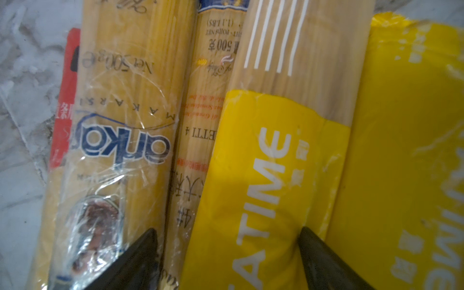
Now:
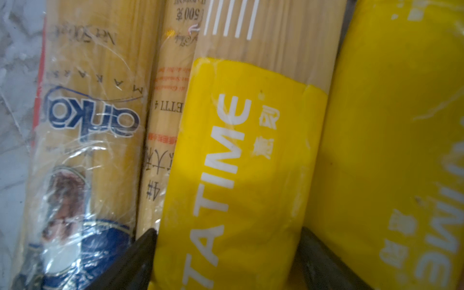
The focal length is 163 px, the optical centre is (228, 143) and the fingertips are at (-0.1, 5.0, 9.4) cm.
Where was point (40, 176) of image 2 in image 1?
[70, 204]
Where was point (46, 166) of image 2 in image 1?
[77, 195]
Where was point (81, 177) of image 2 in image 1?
[115, 206]
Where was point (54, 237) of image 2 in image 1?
[85, 269]
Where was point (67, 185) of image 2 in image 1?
[100, 215]
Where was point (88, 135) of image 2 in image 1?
[122, 163]
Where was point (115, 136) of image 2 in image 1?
[148, 163]
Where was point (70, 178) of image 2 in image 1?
[103, 207]
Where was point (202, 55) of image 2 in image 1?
[242, 87]
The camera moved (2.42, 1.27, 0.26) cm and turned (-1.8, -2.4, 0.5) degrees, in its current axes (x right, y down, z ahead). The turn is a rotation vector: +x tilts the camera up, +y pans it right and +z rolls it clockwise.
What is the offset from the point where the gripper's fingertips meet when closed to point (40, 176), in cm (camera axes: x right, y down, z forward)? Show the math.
In image 1: (70, 204)
Lens distortion: small
Corrected for the turn = (70, 204) rotated by (1.8, 2.4, -0.5) degrees = (85, 197)
Parallax in x = 85 - 40 = 45 px
Pixels from centre = 85 - 228 = -143 px
Depth = (focal length * move right - pixels from centre * move ahead) / parallax = (163 * 2.42 - (-143) * 0.26) / 45 = (394.46 - (-37.18)) / 45 = 431.64 / 45 = 9.6 cm
Right of the camera = (x - centre x) * depth / focal length = (40 - 228) * 9.6 / 163 = -11.1 cm
Down from the camera = (y - centre y) * depth / focal length = (176 - 143) * 9.6 / 163 = 1.9 cm
Offset = (right, down, depth) - fingertips = (-11.1, 1.9, 9.6) - (-0.1, 5.0, 9.4) = (-11.0, -3.1, 0.2) cm
If I closed now, would that point be between the fingertips? no
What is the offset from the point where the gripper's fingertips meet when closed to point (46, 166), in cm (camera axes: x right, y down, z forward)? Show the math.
In image 1: (77, 195)
Lens distortion: small
Corrected for the turn = (77, 195) rotated by (1.8, 2.4, -0.5) degrees = (91, 189)
Parallax in x = 91 - 46 = 45 px
Pixels from centre = 91 - 228 = -137 px
Depth = (focal length * move right - pixels from centre * move ahead) / parallax = (163 * 2.42 - (-137) * 0.26) / 45 = (394.46 - (-35.62)) / 45 = 430.08 / 45 = 9.6 cm
Right of the camera = (x - centre x) * depth / focal length = (46 - 228) * 9.6 / 163 = -10.7 cm
Down from the camera = (y - centre y) * depth / focal length = (166 - 143) * 9.6 / 163 = 1.4 cm
Offset = (right, down, depth) - fingertips = (-10.7, 1.4, 9.6) - (-0.1, 5.0, 9.4) = (-10.6, -3.6, 0.2) cm
If I closed now, would that point be between the fingertips? no
